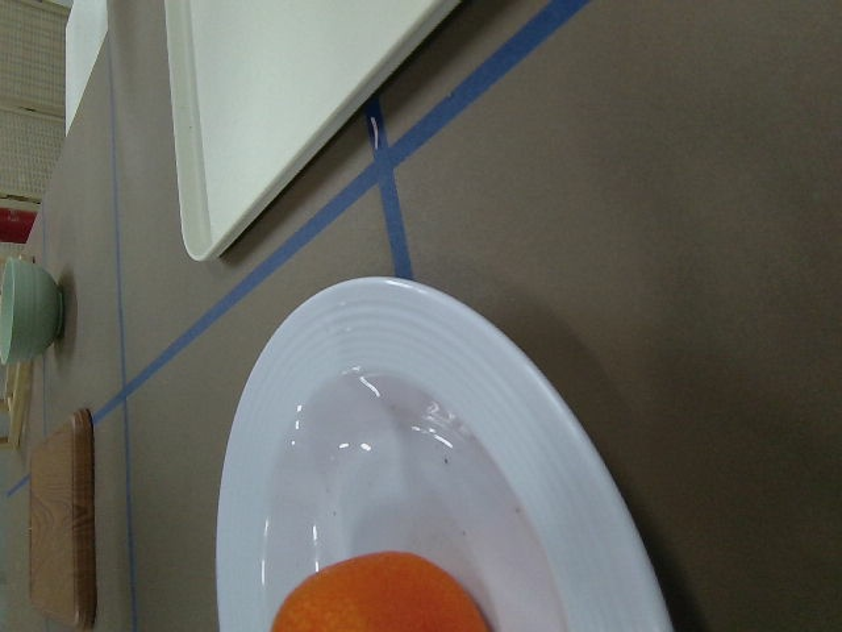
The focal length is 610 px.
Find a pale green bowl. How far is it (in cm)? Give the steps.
Position in the image: (30, 299)
Endpoints: (31, 263), (31, 358)
Size in the image = 358 - 263 = 95 px
Physical size ≈ 11.8 cm
Distance from the camera = focal length * physical size / size in the image = 610 * 11.8 / 95 = 75.8 cm
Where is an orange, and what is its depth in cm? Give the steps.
Position in the image: (390, 591)
Endpoints: (292, 591), (465, 591)
Size in the image = 465 - 292 = 173 px
Physical size ≈ 5.5 cm
Distance from the camera = focal length * physical size / size in the image = 610 * 5.5 / 173 = 19.4 cm
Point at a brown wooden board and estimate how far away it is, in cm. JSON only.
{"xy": [62, 560], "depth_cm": 65.1}
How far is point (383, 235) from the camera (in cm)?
25.1
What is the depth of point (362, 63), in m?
0.263
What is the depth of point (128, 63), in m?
0.573
